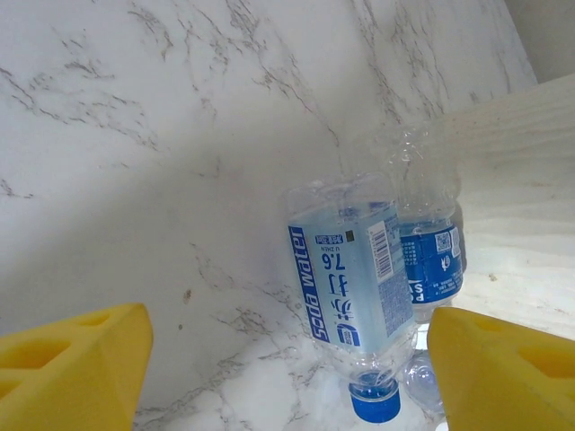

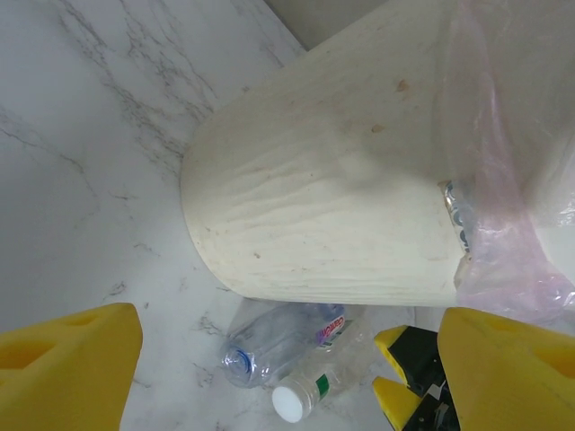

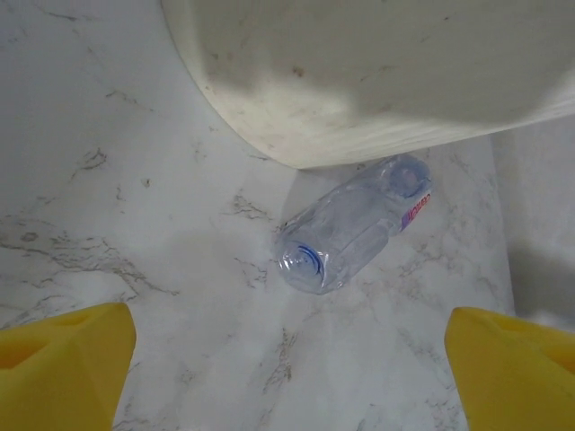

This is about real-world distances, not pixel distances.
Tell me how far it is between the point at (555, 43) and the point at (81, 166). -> 7.7 inches
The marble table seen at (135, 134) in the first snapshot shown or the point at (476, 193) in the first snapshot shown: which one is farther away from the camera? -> the point at (476, 193) in the first snapshot shown
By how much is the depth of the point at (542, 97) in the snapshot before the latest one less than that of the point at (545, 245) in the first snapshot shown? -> 2.8 inches
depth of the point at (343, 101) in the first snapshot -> 10.3 inches
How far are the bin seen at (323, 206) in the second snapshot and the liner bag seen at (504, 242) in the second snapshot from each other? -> 4.0 inches
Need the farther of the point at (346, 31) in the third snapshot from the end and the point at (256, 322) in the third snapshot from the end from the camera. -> the point at (346, 31) in the third snapshot from the end
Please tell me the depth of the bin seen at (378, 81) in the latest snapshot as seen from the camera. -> 6.1 inches
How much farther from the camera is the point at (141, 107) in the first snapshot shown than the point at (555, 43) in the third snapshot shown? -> 2.2 inches
